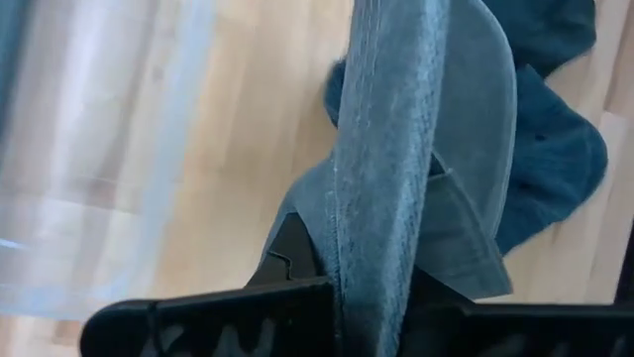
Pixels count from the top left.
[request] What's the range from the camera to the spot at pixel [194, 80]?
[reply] Approximately 0.310 metres.
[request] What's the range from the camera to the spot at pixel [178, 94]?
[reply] Approximately 0.307 metres.
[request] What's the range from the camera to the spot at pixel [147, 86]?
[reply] Approximately 0.300 metres.
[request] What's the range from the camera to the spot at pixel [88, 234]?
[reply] Approximately 0.292 metres.
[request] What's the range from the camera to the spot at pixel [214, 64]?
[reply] Approximately 0.314 metres.
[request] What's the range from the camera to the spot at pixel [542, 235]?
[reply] Approximately 0.407 metres.
